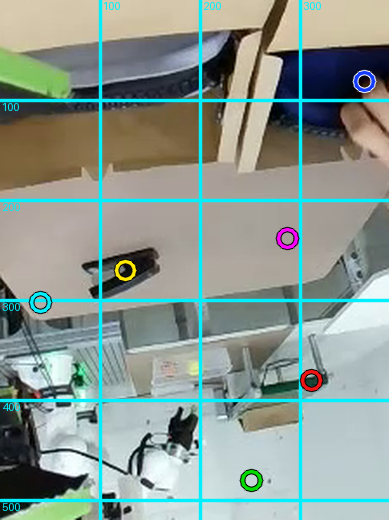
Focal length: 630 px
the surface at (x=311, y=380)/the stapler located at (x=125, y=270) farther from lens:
the surface at (x=311, y=380)
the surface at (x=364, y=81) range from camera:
0.50 m
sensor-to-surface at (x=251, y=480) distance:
3.25 m
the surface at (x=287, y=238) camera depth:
1.00 m
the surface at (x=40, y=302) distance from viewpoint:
1.11 m
